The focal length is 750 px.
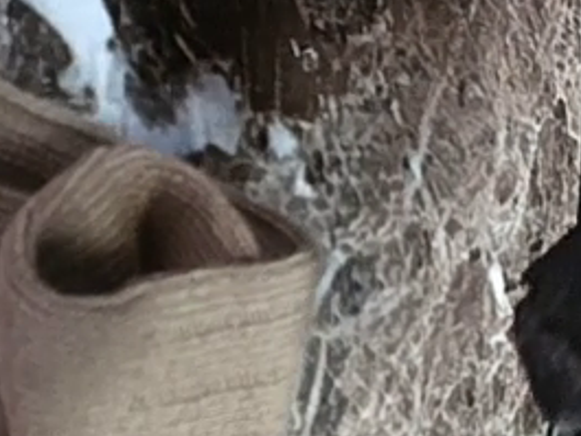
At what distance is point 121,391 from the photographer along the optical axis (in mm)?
65

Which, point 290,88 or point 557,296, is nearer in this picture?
point 557,296

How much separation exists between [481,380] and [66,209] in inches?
3.78

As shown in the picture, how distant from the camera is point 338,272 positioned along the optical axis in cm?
11.4

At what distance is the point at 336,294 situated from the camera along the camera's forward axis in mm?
114

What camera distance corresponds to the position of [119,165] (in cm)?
7.1

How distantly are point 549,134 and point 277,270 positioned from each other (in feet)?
0.299

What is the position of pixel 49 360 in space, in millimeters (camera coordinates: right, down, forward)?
(-21, 12, 62)

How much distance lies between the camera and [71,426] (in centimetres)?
6.4

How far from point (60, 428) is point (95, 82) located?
0.043 m

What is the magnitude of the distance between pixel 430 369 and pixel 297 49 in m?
0.059

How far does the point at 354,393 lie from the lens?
118mm

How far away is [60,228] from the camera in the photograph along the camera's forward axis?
0.217 feet

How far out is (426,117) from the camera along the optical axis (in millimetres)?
123

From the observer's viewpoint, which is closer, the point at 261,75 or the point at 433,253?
the point at 261,75

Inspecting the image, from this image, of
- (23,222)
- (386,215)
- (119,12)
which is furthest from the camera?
(386,215)

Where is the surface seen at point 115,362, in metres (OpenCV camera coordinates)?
(-0.015, 0.013, 0.064)

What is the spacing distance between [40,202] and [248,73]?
45mm

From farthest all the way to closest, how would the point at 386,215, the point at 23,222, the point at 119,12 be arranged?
the point at 386,215, the point at 119,12, the point at 23,222

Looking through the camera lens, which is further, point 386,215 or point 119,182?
point 386,215

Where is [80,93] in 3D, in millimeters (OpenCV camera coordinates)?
(-25, -15, 87)

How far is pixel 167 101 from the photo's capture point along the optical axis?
9.4 cm

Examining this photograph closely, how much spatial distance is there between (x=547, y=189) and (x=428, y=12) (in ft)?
0.151
